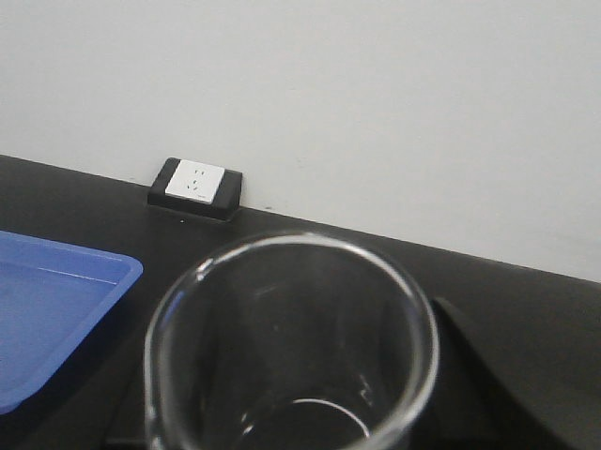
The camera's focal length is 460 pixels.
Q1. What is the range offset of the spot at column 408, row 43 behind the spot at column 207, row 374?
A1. 68.4 centimetres

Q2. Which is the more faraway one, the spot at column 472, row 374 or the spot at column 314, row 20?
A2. the spot at column 314, row 20

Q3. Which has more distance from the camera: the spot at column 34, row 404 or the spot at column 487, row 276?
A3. the spot at column 487, row 276

